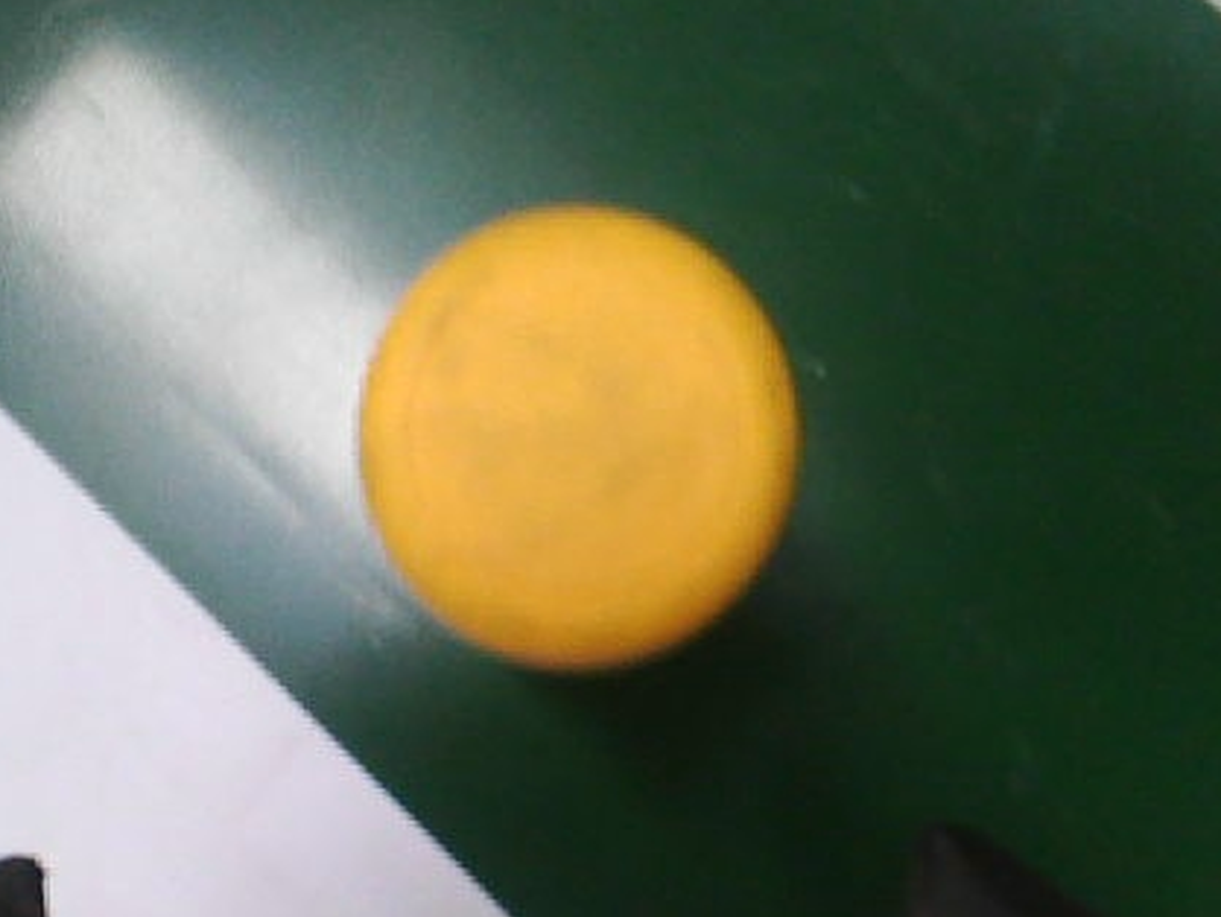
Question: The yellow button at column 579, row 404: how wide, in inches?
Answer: 1.2 in

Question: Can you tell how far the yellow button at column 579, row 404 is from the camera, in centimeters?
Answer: 9.9 cm

